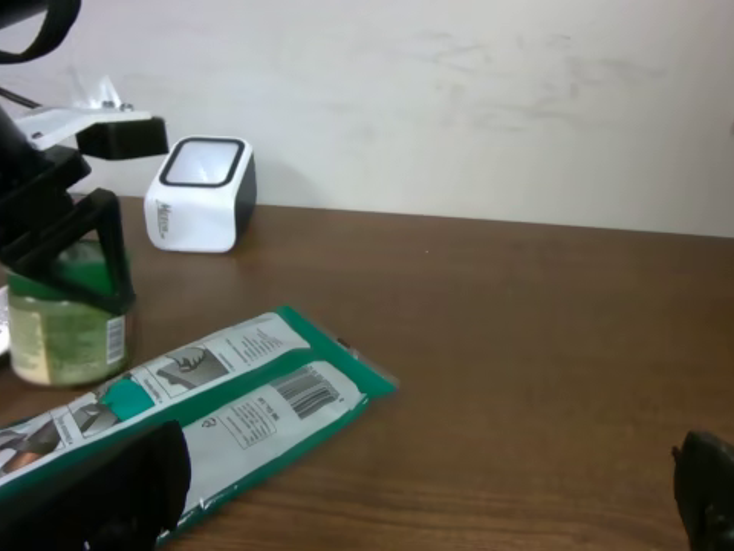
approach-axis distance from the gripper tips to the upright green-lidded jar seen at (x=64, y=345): 18 centimetres
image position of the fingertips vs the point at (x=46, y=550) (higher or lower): Higher
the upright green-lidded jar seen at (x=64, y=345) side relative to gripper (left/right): Left
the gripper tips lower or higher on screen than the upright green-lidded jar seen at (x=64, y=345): Lower
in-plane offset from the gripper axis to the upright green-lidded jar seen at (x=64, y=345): Left 21 centimetres, down 9 centimetres
